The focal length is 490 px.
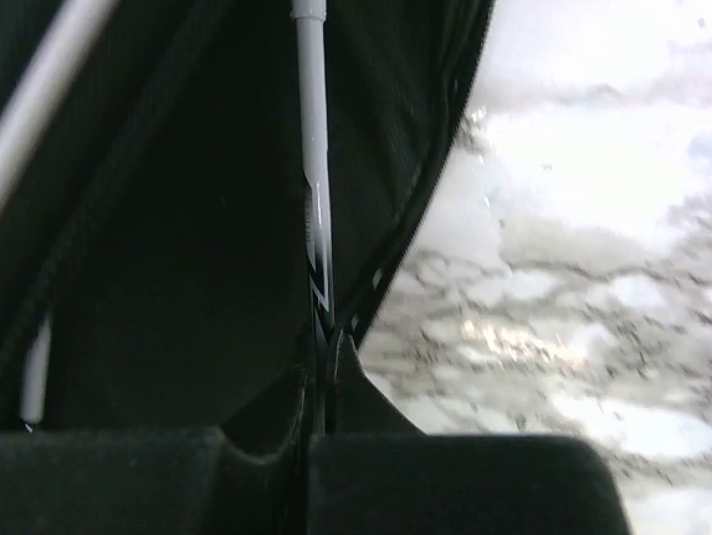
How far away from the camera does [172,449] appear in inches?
1.30

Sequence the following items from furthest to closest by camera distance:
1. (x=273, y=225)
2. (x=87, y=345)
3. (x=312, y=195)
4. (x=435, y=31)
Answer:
(x=87, y=345), (x=273, y=225), (x=435, y=31), (x=312, y=195)

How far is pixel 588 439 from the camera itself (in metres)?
0.210

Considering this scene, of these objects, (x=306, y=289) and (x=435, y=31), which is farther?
(x=306, y=289)

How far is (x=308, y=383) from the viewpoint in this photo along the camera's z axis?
103 millimetres

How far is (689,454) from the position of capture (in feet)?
0.683

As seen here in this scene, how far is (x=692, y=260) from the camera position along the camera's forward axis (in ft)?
0.606

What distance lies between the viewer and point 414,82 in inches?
6.88

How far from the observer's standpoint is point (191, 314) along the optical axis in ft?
0.677

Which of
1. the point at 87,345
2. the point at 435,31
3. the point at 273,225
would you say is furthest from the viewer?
the point at 87,345

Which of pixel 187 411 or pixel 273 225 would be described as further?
pixel 187 411

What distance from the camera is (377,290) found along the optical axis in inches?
7.84

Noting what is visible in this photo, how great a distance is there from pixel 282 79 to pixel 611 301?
151 millimetres

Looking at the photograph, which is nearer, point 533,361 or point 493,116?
point 493,116

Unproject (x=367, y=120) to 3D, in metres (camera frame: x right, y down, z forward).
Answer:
(0.004, -0.053, 0.178)

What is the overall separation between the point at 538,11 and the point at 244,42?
0.101 m

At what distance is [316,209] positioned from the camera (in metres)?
0.129

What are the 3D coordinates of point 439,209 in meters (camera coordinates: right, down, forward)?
(0.032, -0.022, 0.188)

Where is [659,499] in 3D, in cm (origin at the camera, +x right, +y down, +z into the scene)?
(13.6, 10.4, 21.6)

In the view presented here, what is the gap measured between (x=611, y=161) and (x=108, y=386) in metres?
0.231

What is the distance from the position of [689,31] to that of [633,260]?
0.079 metres

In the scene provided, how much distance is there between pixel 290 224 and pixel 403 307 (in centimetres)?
5.7

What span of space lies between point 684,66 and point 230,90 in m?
0.156
